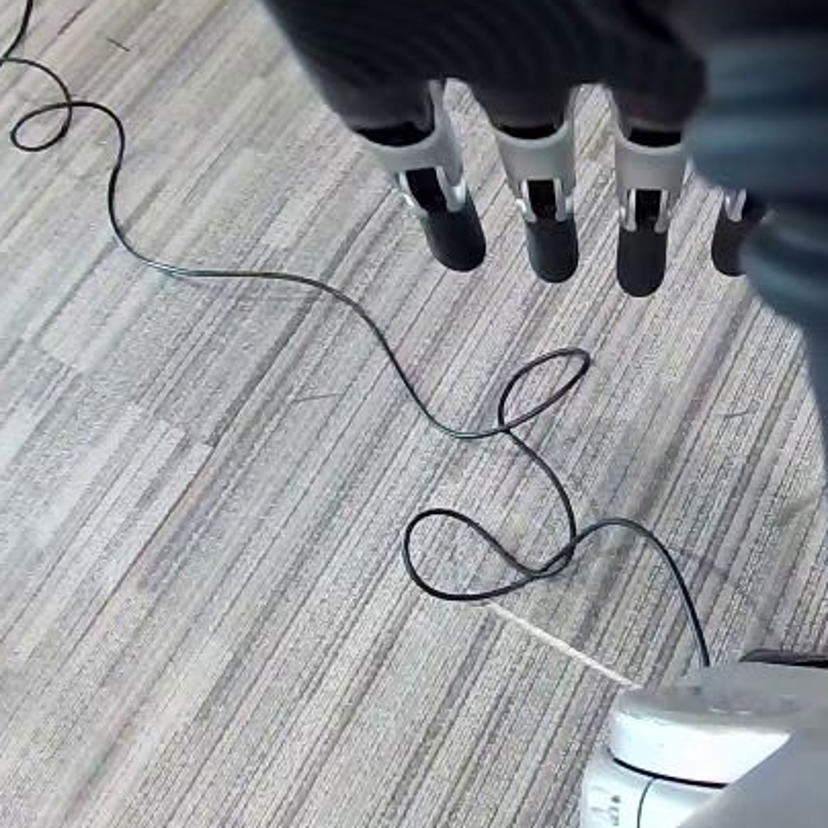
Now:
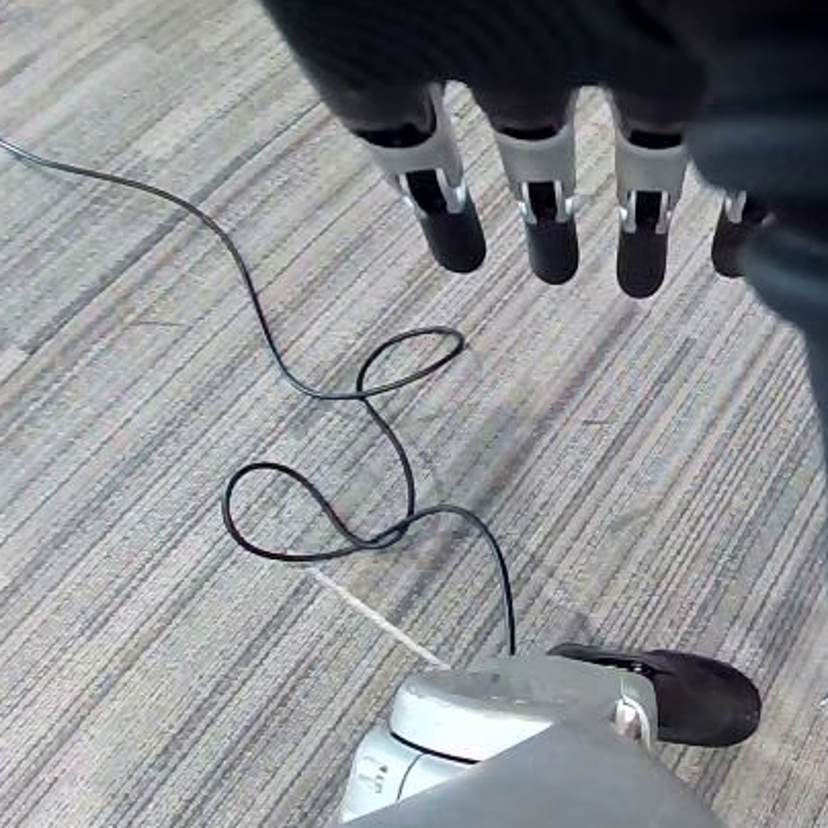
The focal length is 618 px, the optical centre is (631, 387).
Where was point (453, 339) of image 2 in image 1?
[578, 358]
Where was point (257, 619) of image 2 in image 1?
[452, 661]
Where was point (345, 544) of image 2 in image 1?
[517, 576]
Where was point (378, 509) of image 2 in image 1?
[541, 537]
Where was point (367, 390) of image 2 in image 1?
[509, 423]
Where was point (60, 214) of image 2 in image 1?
[213, 316]
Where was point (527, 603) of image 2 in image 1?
[706, 612]
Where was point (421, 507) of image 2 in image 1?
[582, 527]
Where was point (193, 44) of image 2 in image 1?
[293, 136]
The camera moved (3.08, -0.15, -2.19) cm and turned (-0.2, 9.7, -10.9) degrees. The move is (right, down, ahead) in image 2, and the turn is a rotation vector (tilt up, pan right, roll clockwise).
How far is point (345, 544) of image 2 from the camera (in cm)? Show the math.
Match in image 1: (517, 576)
Lens distortion: small
Corrected for the turn = (517, 576) rotated by (0.2, -9.7, 10.9) degrees = (369, 547)
Shift in x = 369 - 345 = 24 px
Pixels from centre = 369 - 631 = -262 px
Depth = (focal length * move right - pixels from centre * move ahead) / shift = (618 * 3.08 - (-262) * (-2.19)) / 24 = (1903.44 - 573.78) / 24 = 1329.66 / 24 = 55.4 cm
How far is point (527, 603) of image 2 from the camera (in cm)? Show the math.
Match in image 1: (706, 612)
Lens distortion: small
Corrected for the turn = (706, 612) rotated by (0.2, -9.7, 10.9) degrees = (558, 610)
Shift in x = 558 - 527 = 31 px
Pixels from centre = 558 - 631 = -73 px
Depth = (focal length * move right - pixels from centre * move ahead) / shift = (618 * 3.08 - (-73) * (-2.19)) / 31 = (1903.44 - 159.87) / 31 = 1743.57 / 31 = 56.2 cm
